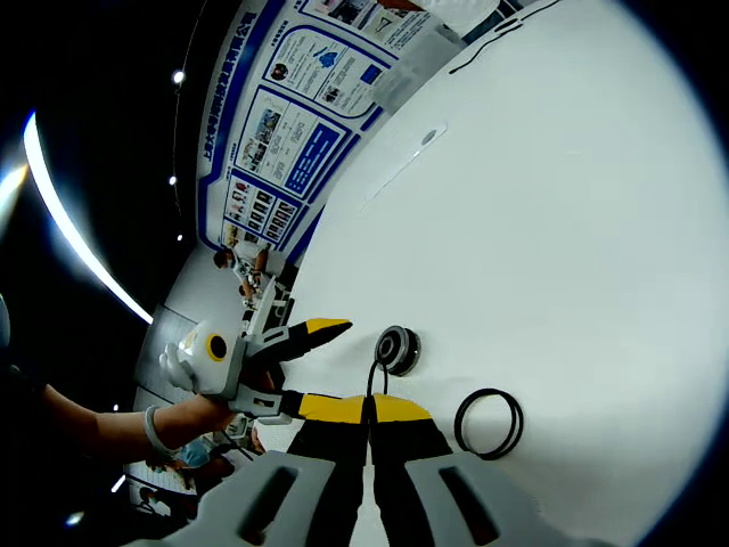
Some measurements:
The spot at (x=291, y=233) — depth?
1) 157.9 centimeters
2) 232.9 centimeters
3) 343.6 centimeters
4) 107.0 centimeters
3
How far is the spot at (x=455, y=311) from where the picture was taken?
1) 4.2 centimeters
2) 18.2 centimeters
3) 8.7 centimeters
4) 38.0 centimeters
2
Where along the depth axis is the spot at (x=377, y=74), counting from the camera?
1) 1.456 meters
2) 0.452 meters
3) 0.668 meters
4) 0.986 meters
1
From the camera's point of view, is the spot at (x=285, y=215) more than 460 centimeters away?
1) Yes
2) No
2
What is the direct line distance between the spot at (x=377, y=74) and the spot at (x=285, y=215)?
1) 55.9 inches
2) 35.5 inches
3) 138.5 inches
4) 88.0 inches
4
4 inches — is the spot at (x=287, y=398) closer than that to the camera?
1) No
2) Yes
1
